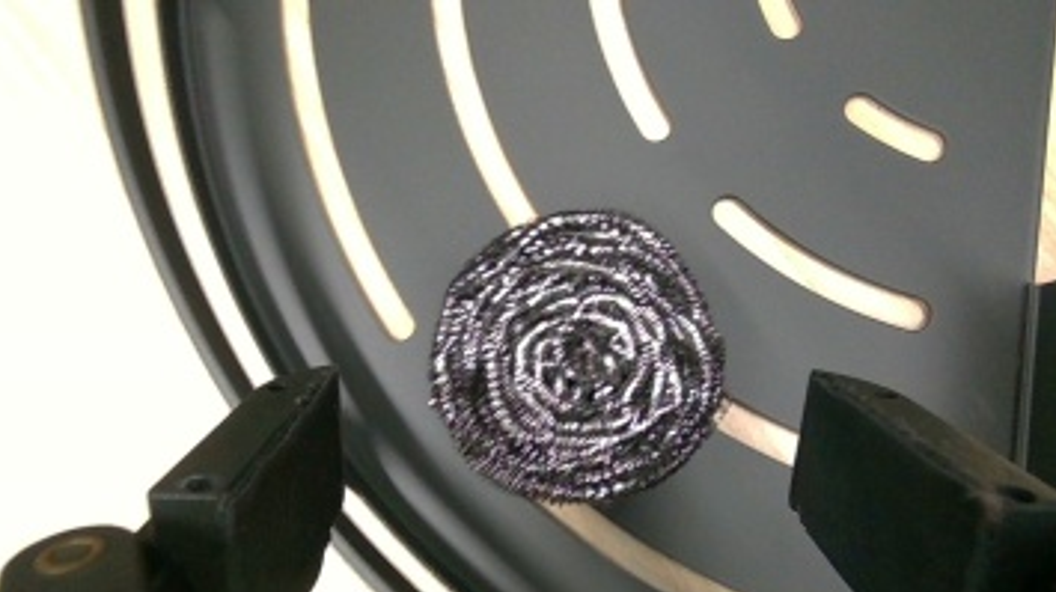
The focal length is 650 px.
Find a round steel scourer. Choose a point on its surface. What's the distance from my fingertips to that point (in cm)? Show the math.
Where the fingertips would meet: at (555, 394), depth ≈ 11.2 cm
Round steel scourer: at (578, 352), depth ≈ 12.1 cm
Ahead = object depth - fingertip depth = 12.1 - 11.2 = 0.9 cm
Right of the fingertips ≈ 0.5 cm
Down from the fingertips ≈ -0.7 cm
Straight-line distance = √(ahead² + right² + down²) = √(0.9² + 0.5² + (-0.7)²) = 1.2 cm
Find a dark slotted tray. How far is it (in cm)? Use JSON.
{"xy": [923, 224], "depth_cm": 15.4}
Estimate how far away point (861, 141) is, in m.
0.157
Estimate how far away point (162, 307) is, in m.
0.171
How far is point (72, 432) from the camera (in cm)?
17.1
